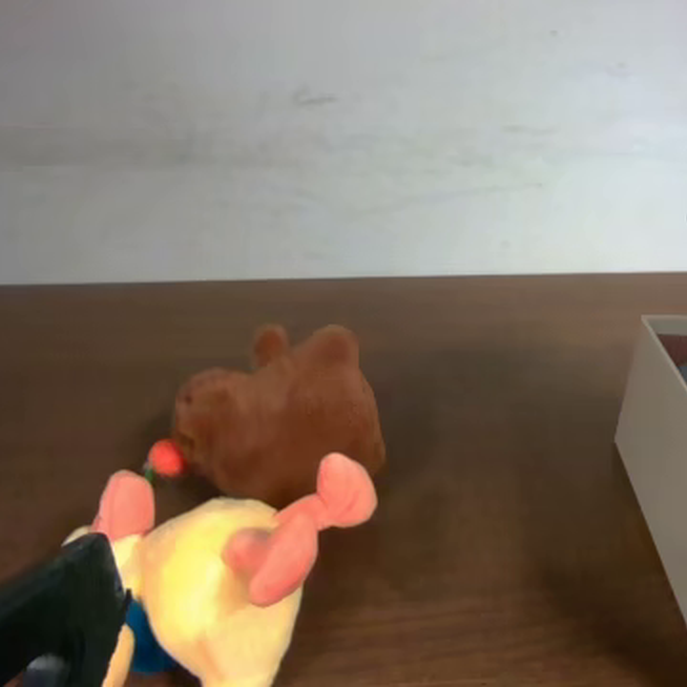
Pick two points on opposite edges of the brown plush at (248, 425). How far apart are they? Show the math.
Actual size ~ 11.2 cm
Edges: (179, 451), (367, 382)
Apparent size = sqrt((367 - 179)**2 + (451 - 382)**2) = 200 px
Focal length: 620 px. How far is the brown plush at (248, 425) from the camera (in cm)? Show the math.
Distance = focal length * actual size / apparent size = 620 * 11.2 / 200 = 34.7 cm
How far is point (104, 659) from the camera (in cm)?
9.0
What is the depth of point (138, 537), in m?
0.269
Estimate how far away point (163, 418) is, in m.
0.415
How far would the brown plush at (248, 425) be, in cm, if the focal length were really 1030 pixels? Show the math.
Distance = focal length * actual size / apparent size = 1030 * 11.2 / 200 = 57.7 cm
